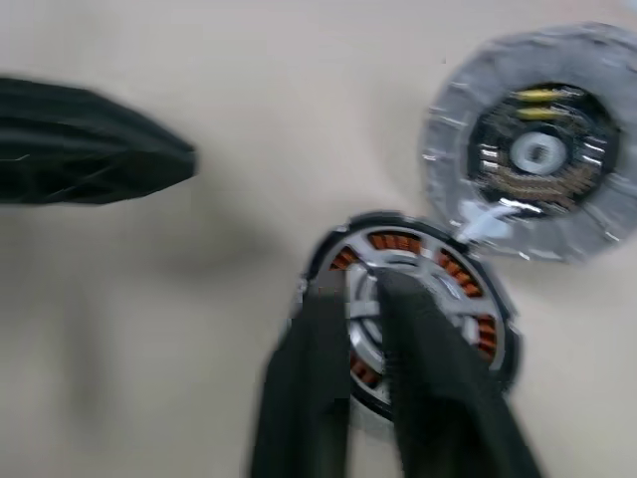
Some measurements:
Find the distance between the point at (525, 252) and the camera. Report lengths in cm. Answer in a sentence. Looking through the camera, the point at (525, 252) is about 16.1 cm away.
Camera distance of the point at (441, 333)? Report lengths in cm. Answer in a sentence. The range from the camera to the point at (441, 333) is 6.8 cm.
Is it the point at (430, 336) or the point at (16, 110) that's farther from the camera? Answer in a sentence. Ranking the point at (430, 336) and the point at (16, 110) by depth, the farther comes out as the point at (16, 110).
